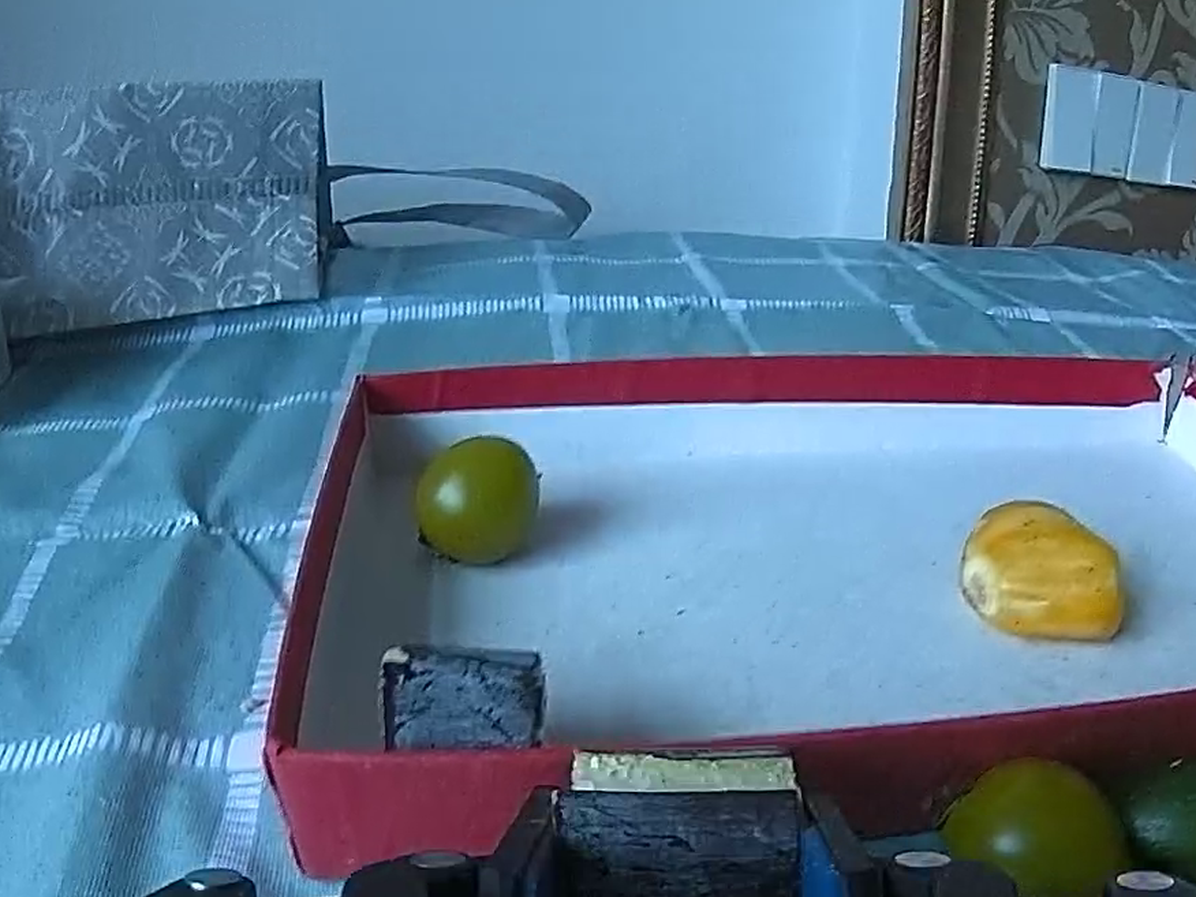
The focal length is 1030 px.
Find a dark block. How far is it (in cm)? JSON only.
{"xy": [434, 695], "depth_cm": 18.0}
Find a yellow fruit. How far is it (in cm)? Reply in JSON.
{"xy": [1042, 572], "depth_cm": 26.1}
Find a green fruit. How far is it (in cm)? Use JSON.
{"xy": [481, 486], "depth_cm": 26.9}
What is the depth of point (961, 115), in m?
0.722
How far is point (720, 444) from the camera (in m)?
0.348
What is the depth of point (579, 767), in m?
0.139
